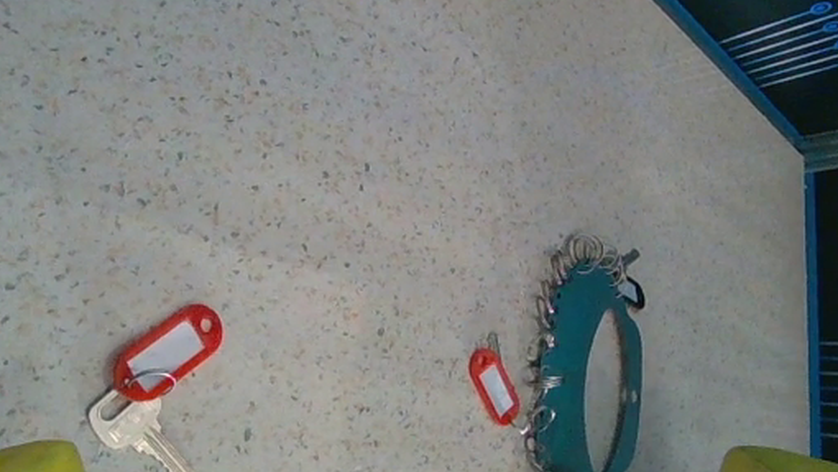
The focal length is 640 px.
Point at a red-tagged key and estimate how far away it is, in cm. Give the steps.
Pixel: (168, 352)
Endpoints: (120, 392), (214, 313)
Span in the image = √((214 − 120)² + (392 − 313)²) = 123 px
Real span ≈ 4.7 cm
Distance = focal length × real span ÷ span in the image = 640 × 4.7 ÷ 123 = 24.5 cm
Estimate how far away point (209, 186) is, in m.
0.271
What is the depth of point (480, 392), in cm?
36.7
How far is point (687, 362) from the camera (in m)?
0.539
